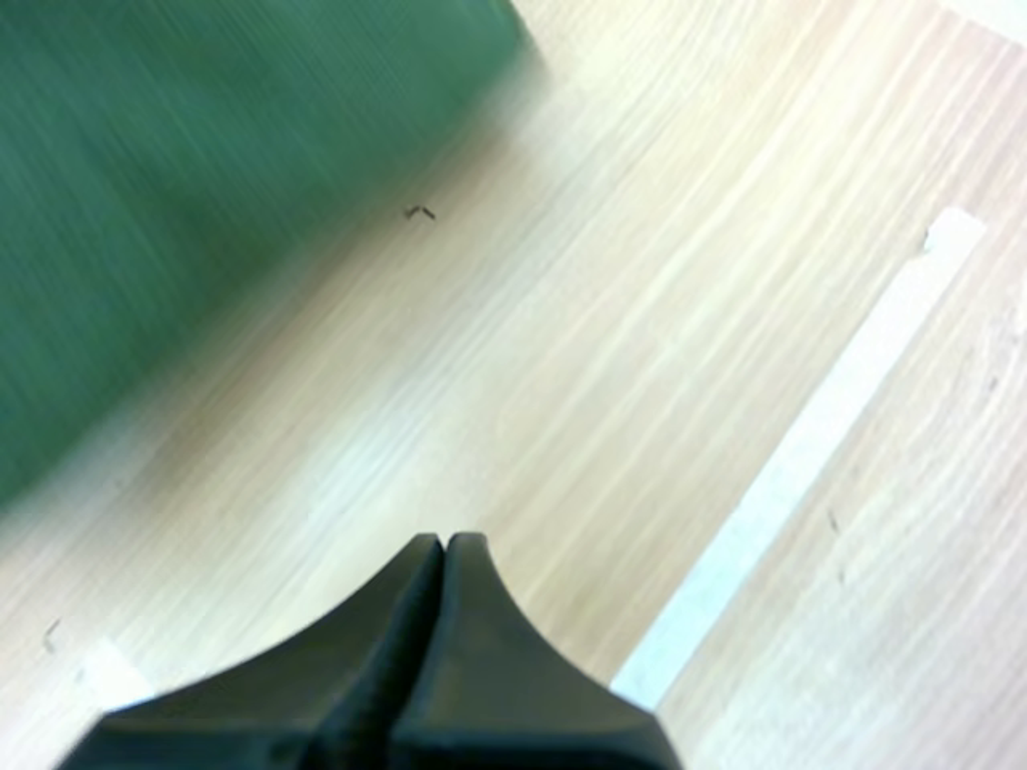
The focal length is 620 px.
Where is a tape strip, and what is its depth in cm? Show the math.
Position in the image: (803, 464)
Opposite edges: (779, 443), (821, 472)
Apparent size = √((821 - 779)² + (472 - 443)²) = 51 px
True size ≈ 1.3 cm
Depth = focal length · true size / apparent size = 620 · 1.3 / 51 = 15.8 cm
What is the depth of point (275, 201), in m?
0.186
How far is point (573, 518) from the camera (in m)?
0.166
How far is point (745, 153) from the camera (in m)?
0.183
